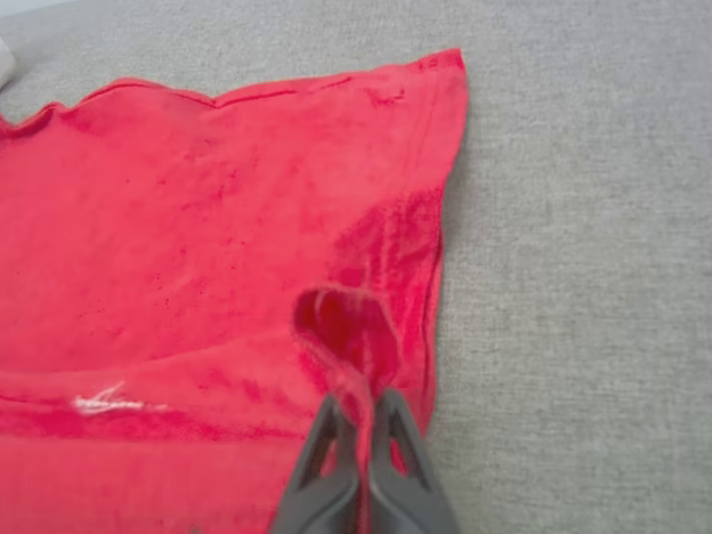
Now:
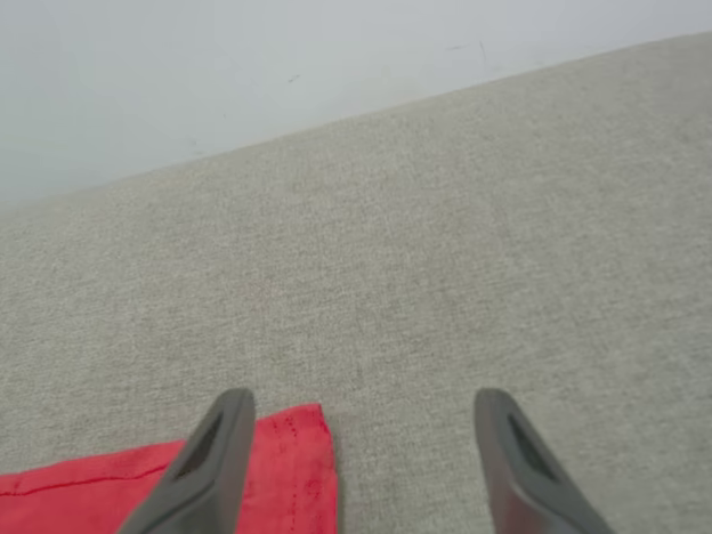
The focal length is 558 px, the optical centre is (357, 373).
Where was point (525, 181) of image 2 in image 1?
out of view
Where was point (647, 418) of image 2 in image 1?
out of view
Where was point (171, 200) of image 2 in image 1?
out of view
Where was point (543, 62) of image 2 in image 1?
out of view
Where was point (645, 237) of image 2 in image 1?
out of view
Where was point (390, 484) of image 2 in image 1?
[570, 321]
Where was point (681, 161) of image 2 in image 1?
out of view
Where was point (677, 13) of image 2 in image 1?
out of view
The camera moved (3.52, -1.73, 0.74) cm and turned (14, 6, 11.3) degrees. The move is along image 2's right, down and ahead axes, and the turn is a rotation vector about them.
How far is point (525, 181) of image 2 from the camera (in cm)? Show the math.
Match in image 1: out of view, so can't triangulate
Estimated depth: about 24.7 cm
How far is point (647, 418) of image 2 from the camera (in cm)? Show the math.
Match in image 1: out of view, so can't triangulate
Estimated depth: about 15.9 cm
